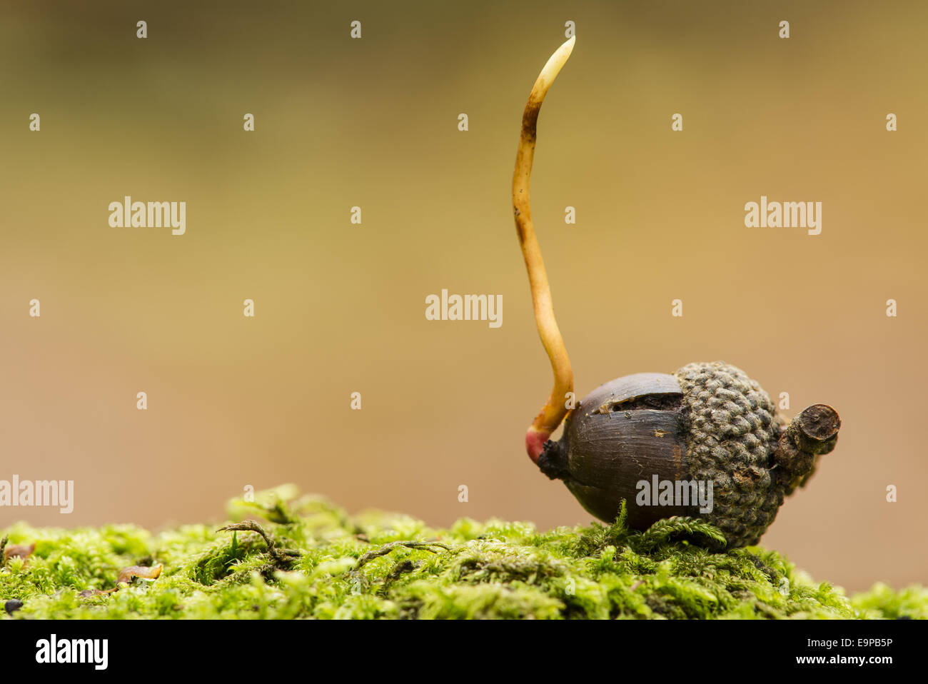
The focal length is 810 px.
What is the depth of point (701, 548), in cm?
7.8
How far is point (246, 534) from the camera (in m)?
0.086
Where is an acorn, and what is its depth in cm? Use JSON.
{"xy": [661, 415], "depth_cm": 7.9}
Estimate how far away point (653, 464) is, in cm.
7.7
